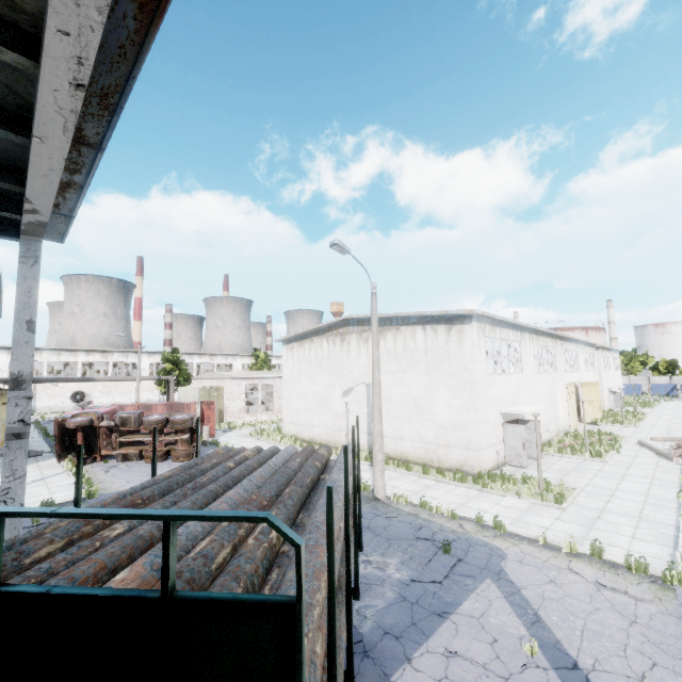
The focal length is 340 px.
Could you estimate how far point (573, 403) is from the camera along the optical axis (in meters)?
30.1

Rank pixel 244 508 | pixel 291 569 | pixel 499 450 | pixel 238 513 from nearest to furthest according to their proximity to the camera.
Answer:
pixel 238 513
pixel 291 569
pixel 244 508
pixel 499 450

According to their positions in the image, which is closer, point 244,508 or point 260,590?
point 260,590

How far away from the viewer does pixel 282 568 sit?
305 centimetres

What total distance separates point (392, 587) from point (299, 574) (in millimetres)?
8234

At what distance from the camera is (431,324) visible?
18.8 m

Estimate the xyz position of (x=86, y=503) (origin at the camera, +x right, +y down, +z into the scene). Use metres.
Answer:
(-10.46, 6.69, 14.03)

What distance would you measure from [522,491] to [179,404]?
23687 mm

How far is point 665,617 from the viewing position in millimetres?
6977

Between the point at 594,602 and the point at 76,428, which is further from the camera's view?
the point at 76,428

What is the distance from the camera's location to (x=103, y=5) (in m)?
2.34

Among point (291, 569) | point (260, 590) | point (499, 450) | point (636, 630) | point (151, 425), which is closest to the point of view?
point (291, 569)

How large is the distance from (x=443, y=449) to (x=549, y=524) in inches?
265

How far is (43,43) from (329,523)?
4.42m

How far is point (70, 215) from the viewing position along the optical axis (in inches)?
242

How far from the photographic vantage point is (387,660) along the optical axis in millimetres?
6062

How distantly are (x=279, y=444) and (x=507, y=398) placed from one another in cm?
1575

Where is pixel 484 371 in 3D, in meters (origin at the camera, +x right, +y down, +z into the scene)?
(7.41, 1.57, 17.62)

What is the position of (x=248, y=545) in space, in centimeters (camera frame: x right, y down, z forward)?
(-77, 171, 286)

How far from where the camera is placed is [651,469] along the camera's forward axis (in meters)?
17.3

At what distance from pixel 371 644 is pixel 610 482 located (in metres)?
14.8

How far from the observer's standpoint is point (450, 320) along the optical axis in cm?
1798

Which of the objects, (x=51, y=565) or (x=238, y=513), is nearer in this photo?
(x=238, y=513)
